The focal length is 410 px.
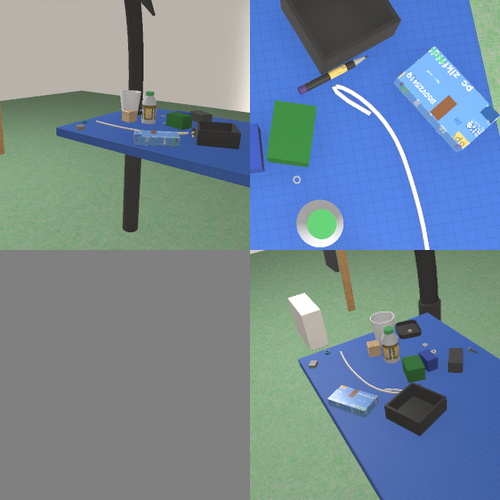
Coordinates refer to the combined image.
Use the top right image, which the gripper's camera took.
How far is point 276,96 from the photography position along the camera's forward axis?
1.748ft

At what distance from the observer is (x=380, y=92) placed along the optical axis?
560 mm

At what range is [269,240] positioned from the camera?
491mm

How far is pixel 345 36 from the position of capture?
0.565 meters

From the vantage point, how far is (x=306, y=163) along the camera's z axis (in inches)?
18.91

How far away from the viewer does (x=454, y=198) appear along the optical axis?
1.796ft

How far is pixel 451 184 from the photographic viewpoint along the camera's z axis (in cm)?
55.0
